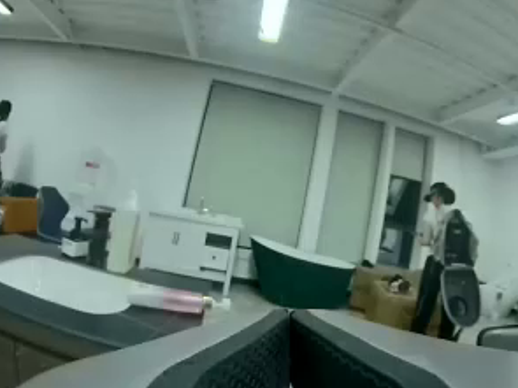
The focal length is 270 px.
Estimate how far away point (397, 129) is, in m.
4.01
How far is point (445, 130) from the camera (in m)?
4.07
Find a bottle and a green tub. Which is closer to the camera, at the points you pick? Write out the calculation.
Bottle: pixel (167, 299), depth ≈ 59.9 cm
Green tub: pixel (302, 269), depth ≈ 275.4 cm
Depths: 59.9 < 275.4
Answer: bottle
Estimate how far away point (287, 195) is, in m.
3.63
